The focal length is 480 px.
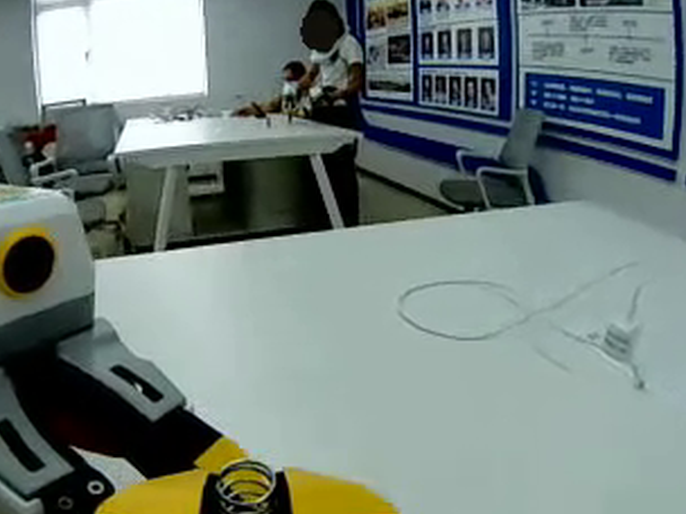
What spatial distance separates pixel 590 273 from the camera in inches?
27.91

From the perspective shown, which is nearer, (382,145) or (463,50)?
(463,50)

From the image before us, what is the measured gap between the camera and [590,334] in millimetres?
531

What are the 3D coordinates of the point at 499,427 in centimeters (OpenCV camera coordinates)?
(14.4, 14.8, 38.9)

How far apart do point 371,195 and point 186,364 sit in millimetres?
4140

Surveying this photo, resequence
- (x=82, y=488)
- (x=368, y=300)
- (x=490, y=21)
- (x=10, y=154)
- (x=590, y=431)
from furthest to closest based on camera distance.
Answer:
(x=490, y=21) → (x=10, y=154) → (x=368, y=300) → (x=590, y=431) → (x=82, y=488)

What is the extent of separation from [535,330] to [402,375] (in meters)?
0.200

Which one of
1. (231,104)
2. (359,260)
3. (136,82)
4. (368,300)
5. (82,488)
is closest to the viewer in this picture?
(82,488)

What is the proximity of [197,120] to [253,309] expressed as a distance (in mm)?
3072

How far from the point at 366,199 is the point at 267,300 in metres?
3.905

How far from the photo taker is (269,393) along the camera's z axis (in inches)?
16.83

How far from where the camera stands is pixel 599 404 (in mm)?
409

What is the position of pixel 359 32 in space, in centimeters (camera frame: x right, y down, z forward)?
(24.9, -227.3, 448.3)

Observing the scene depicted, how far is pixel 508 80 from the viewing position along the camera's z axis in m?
2.830

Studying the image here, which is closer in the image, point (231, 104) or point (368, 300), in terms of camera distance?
point (368, 300)

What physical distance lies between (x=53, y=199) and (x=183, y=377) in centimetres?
30.3

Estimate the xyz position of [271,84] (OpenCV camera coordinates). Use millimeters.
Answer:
(-680, -1761, 4585)

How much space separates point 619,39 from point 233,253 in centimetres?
232.2

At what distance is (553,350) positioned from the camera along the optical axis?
503 mm

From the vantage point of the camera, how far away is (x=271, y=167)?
112.03 inches

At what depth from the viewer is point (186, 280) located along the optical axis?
65.3 centimetres

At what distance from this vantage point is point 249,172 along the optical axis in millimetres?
2867

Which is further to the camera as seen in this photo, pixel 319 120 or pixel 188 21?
pixel 188 21
